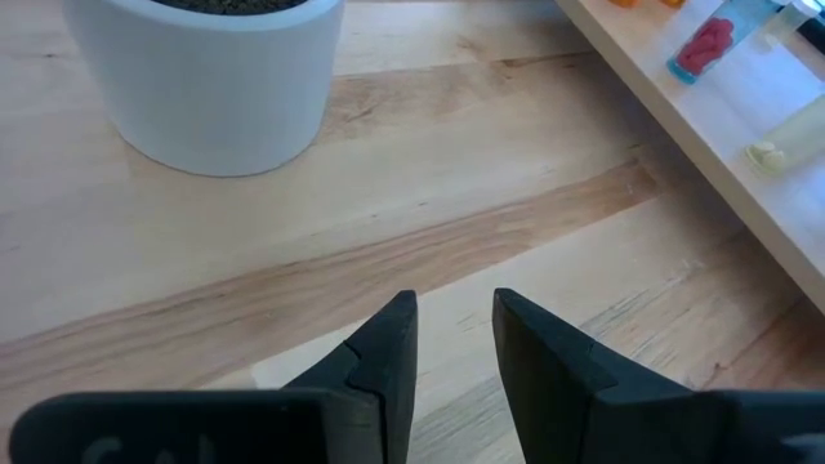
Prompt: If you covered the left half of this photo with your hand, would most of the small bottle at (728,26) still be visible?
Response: yes

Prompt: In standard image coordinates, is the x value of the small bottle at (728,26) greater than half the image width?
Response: yes

